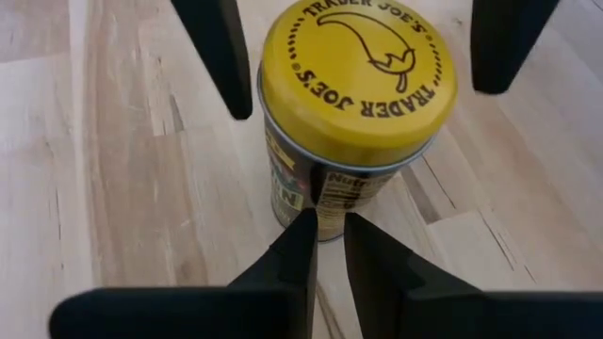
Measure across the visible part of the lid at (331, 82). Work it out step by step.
Actual size ≈ 4.5 cm
Edge pixels: (262, 82), (455, 82)
Size in the image = 455 - 262 = 193 px
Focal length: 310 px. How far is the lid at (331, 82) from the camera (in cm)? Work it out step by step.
Depth = focal length · actual size / size in the image = 310 · 4.5 / 193 = 7.2 cm
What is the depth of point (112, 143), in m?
0.178
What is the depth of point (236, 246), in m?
0.159
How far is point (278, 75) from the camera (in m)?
0.067
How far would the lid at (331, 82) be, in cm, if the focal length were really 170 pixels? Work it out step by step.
Depth = focal length · actual size / size in the image = 170 · 4.5 / 193 = 4.0 cm
